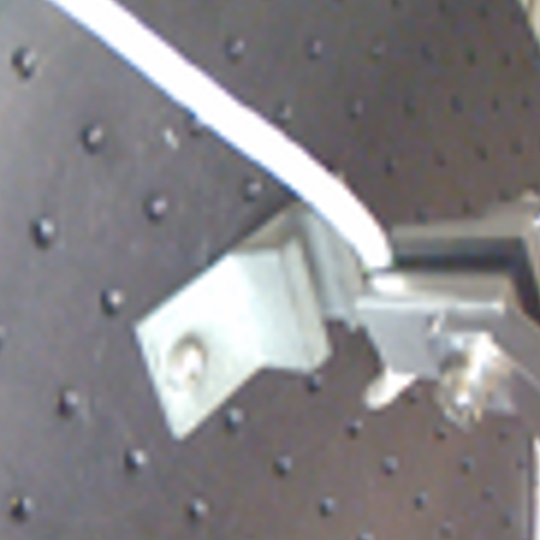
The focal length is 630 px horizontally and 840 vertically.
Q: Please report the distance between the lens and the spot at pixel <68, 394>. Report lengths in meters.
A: About 0.165 meters from the camera.
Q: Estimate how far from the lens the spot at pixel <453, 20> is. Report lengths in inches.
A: That's 11.0 inches.
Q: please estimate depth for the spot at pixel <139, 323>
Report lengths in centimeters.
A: Approximately 17.9 centimeters.
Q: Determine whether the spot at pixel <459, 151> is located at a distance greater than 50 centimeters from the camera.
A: no
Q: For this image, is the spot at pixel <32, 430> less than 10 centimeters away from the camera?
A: no
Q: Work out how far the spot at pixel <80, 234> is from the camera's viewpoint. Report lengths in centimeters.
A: 16.9 centimeters, roughly.
